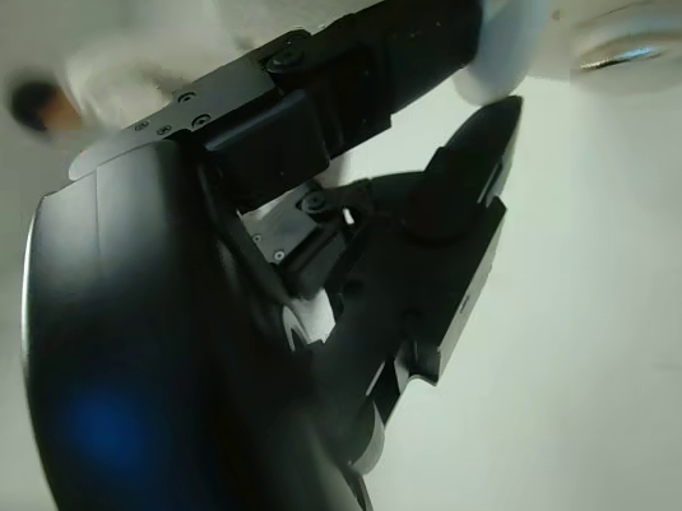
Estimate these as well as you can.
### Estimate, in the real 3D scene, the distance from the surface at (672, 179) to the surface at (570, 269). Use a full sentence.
From the surface at (672, 179) to the surface at (570, 269) it is 4.9 cm.

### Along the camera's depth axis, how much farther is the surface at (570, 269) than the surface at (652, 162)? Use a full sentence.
Seen from the camera, the surface at (570, 269) lies further off than the surface at (652, 162) by about 2.7 cm.

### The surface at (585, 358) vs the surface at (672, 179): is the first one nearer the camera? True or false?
false

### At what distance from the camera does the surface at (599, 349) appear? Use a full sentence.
The distance between the camera and the surface at (599, 349) comes out to 15.5 cm.

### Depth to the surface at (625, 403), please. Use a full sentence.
The camera sees the surface at (625, 403) at a depth of 14.5 cm.

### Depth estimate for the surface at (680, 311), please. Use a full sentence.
Measured from the camera, the surface at (680, 311) is 13.0 cm away.

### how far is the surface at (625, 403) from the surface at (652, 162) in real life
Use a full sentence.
The vector from the surface at (652, 162) to the surface at (625, 403) has a length of 8.7 cm.

